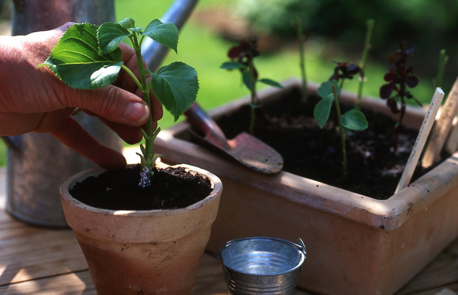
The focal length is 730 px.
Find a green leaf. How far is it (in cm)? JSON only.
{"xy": [83, 59], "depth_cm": 55.0}
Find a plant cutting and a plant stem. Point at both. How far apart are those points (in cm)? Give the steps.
Plant cutting: at (106, 63), depth ≈ 55.6 cm
Plant stem: at (147, 98), depth ≈ 58.2 cm
Difference across the image ≈ 3.8 cm
Depth difference = 58.2 - 55.6 = 2.6 cm
Total distance = √(difference across the image² + depth difference²) = √(3.8² + 2.6²) = 4.6 cm
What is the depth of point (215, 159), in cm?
68.9
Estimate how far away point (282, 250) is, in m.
0.626
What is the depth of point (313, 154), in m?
0.772
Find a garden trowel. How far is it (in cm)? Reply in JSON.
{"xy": [236, 145], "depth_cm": 73.1}
